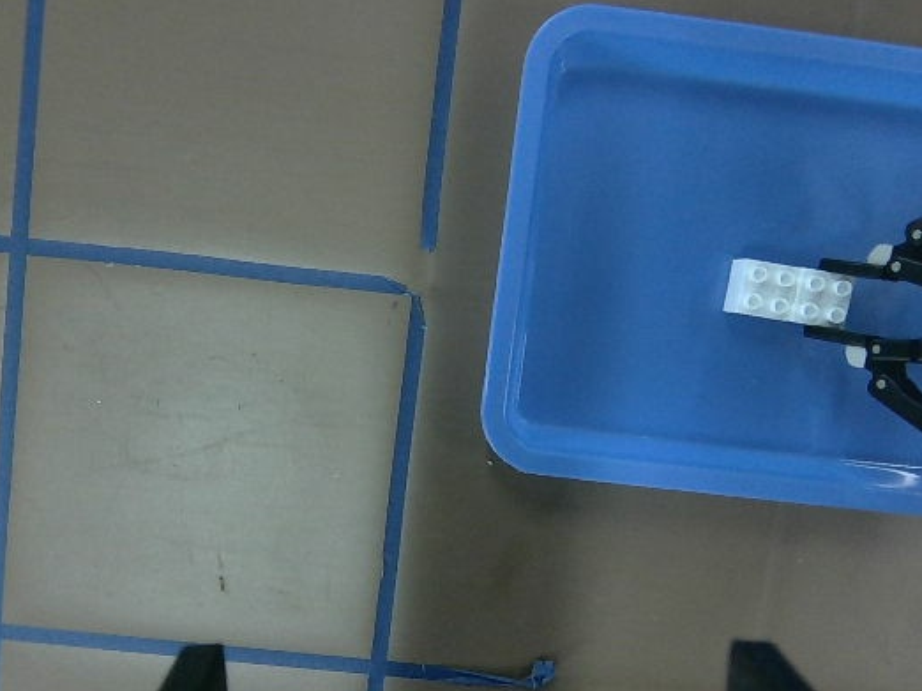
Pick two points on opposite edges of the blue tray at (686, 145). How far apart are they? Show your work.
Actual size ≈ 26.6 cm
Opposite edges: (726, 494), (777, 30)
Size in the image = √((777 - 726)² + (494 - 30)²) = 467 px
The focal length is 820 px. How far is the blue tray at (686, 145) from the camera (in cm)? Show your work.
Depth = focal length · actual size / size in the image = 820 · 26.6 / 467 = 46.7 cm
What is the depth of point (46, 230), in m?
0.493
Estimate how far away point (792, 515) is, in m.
0.515
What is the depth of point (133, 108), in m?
0.488
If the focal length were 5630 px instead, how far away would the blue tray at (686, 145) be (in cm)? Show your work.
Depth = focal length · actual size / size in the image = 5630 · 26.6 / 467 = 320.7 cm
